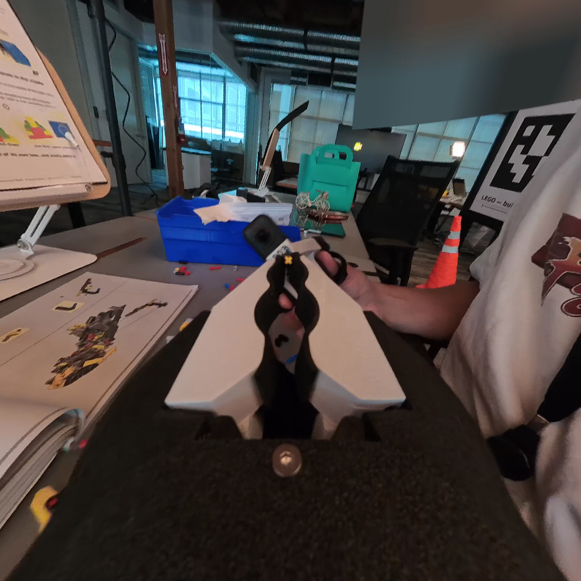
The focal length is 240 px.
**Question:** nearer the camera? point column 382, row 339 or point column 306, row 57
**Answer:** Point column 382, row 339

**Question:** How much farther into the scene does point column 185, row 304 lie than point column 83, row 352?
**Answer:** 10.8 centimetres

**Question:** please estimate depth for point column 164, row 107
**Answer:** 365.2 centimetres

**Question:** Give me the range from the camera to point column 549, row 244.
**Answer:** 23.0 centimetres

**Question:** Now find how far point column 306, row 57 is from point column 382, row 339.
**Answer:** 671.7 centimetres

**Question:** From this vantage point, how far off is point column 53, row 190?
**Answer:** 35.1 centimetres

**Question:** dist point column 83, row 352 to point column 185, row 304?
**Answer:** 13.6 centimetres

